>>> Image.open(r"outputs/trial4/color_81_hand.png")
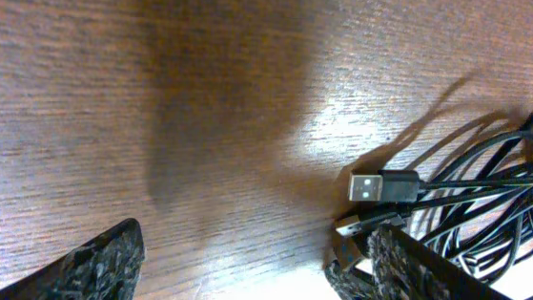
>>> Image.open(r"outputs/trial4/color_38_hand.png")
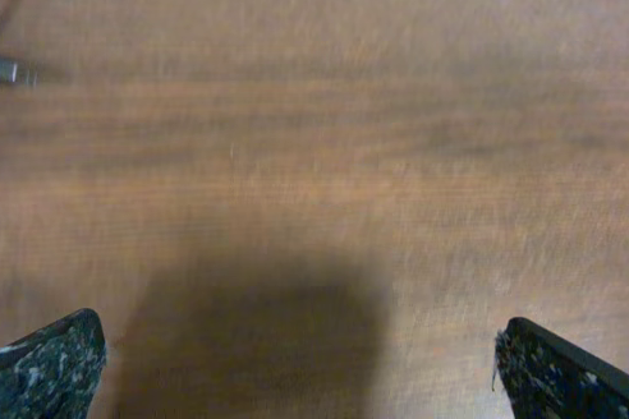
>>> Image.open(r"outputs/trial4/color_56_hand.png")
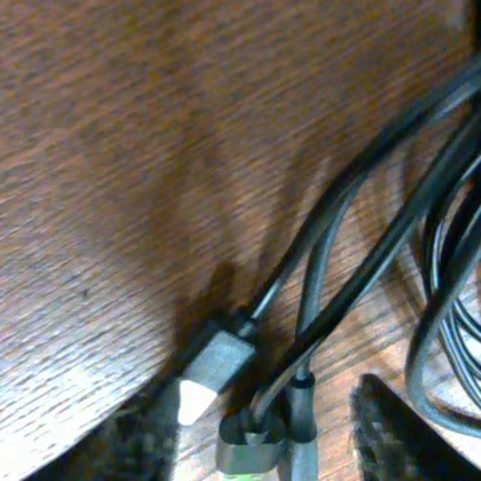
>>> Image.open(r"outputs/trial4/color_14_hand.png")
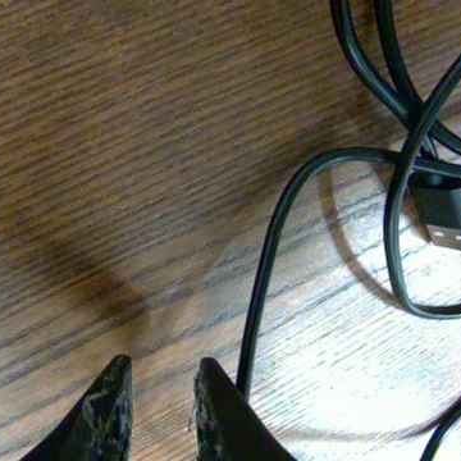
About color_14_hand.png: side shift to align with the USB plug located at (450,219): 7.9 cm right
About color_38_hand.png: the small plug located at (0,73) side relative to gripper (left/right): Left
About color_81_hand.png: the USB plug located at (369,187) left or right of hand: Right
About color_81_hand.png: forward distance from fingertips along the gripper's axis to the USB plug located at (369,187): 4.3 cm
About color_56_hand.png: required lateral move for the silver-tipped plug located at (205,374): Left
